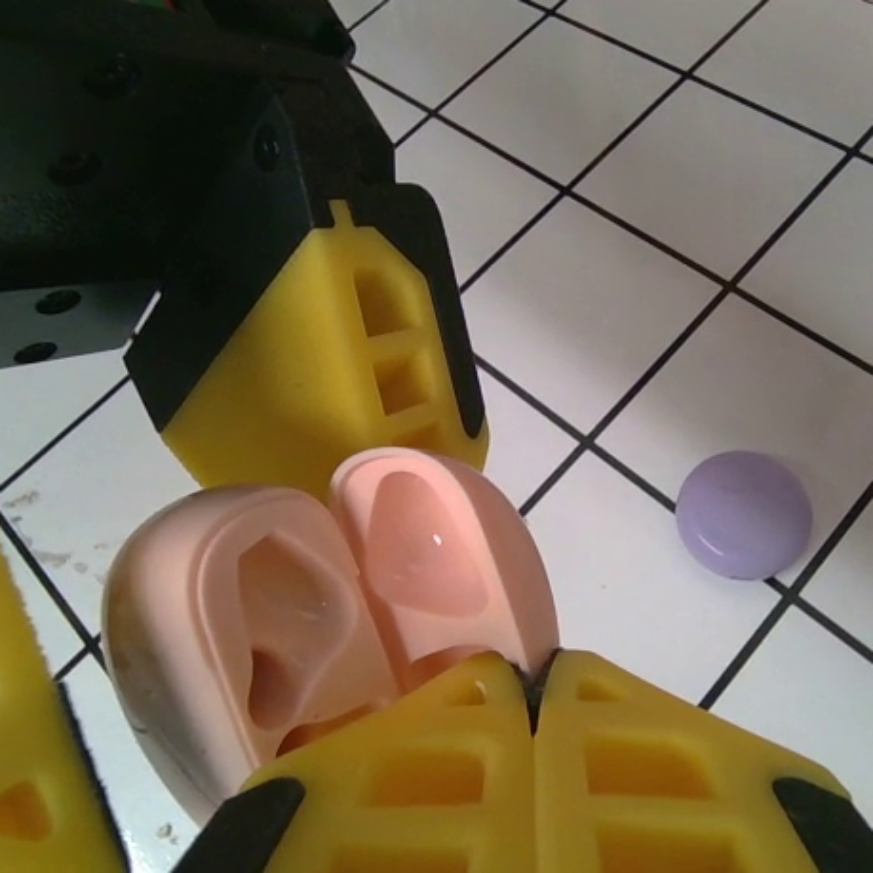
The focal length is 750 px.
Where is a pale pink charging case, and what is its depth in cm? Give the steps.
Location: (272, 617)
Edge pixels: (119, 694), (517, 512)
Apparent span = √((517 − 119)² + (694 − 512)²) = 438 px
Real span ≈ 5.0 cm
Distance = focal length × real span ÷ apparent span = 750 × 5.0 ÷ 438 = 8.6 cm
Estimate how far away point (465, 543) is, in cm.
8.3
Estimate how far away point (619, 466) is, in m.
0.311
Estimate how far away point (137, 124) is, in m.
0.093
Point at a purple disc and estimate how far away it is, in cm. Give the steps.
Location: (740, 506)
Edge pixels: (676, 515), (811, 515)
Apparent span = 811 − 676 = 135 px
Real span ≈ 4.9 cm
Distance = focal length × real span ÷ apparent span = 750 × 4.9 ÷ 135 = 27.2 cm
